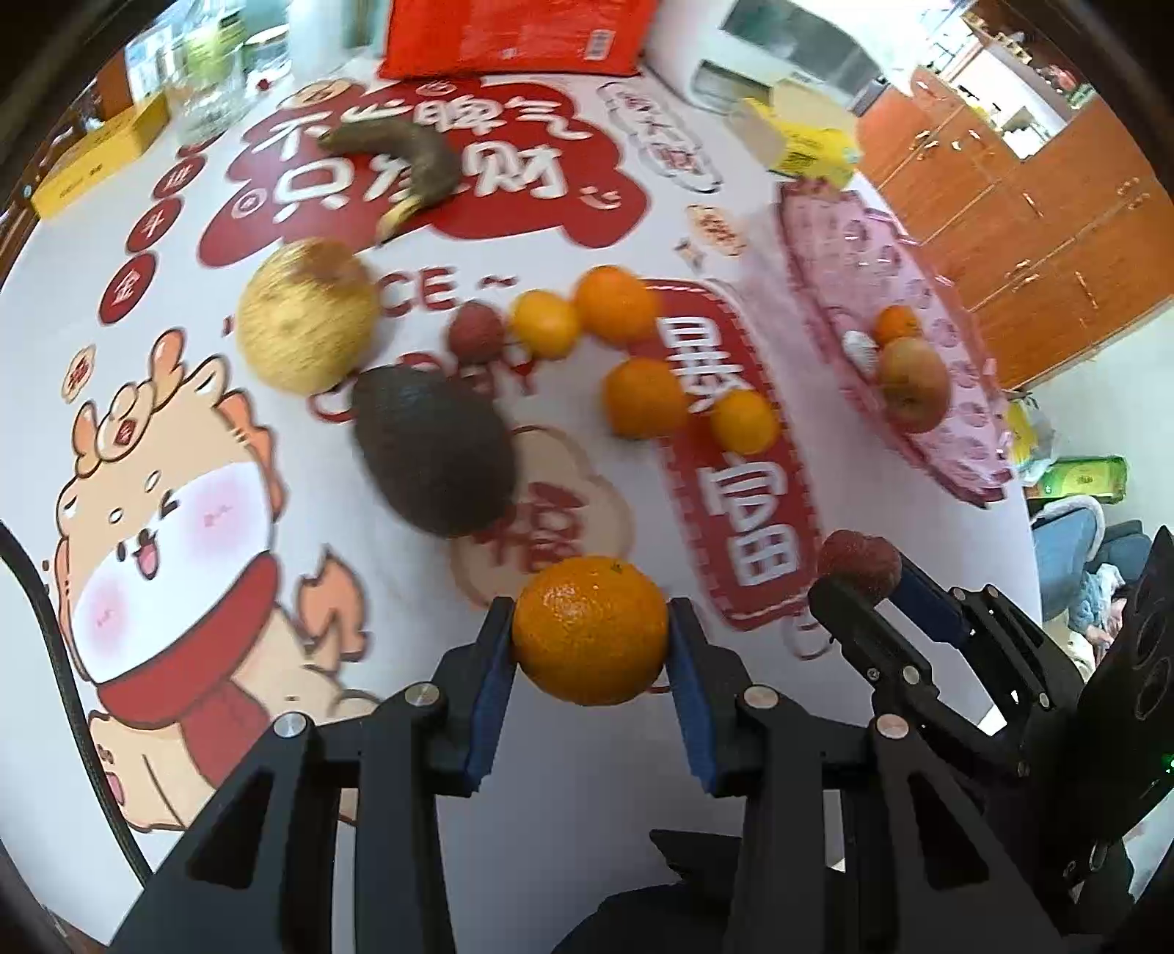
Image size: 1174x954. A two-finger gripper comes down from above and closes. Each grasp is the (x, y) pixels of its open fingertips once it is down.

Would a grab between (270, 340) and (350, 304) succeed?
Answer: No

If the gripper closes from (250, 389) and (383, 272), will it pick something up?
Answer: Yes

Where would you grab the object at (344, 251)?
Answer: [[225, 369], [399, 281]]

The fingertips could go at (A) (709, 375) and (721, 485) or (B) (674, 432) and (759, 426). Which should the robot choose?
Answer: A

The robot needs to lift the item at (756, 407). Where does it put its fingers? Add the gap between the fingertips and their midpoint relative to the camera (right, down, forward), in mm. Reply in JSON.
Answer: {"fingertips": [[701, 387], [761, 473]], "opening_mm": 57, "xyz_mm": [79, -37, 231]}

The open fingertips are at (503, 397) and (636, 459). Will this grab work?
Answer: No

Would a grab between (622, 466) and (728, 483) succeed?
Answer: No

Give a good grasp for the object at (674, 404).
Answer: [[586, 369], [683, 452]]

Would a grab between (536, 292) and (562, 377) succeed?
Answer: Yes

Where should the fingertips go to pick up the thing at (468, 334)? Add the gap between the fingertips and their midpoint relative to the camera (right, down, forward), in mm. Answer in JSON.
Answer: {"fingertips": [[557, 283], [571, 377]], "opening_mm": 60, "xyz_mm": [-10, -87, 217]}

